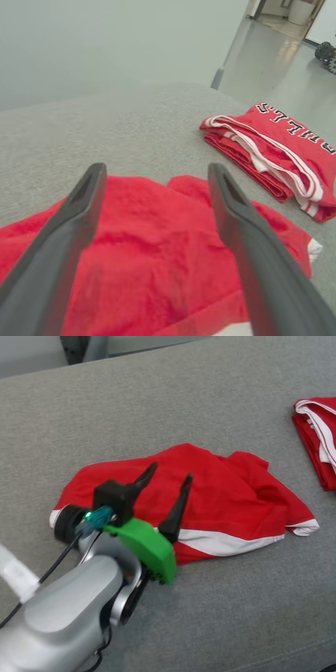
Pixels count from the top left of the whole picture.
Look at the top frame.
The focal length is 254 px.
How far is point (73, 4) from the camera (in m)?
0.552
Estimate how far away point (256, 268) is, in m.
0.066
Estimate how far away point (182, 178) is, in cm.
25.2
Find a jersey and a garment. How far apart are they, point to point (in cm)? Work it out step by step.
Jersey: pixel (274, 150), depth: about 34.1 cm
Garment: pixel (149, 250), depth: about 16.9 cm
Difference in the image plane: about 18.1 cm
Depth difference = 34.1 - 16.9 = 17.2 cm
Distance = sqrt(difference in the image plane^2 + depth difference^2) = sqrt(18.1^2 + 17.2^2) = 25.0 cm
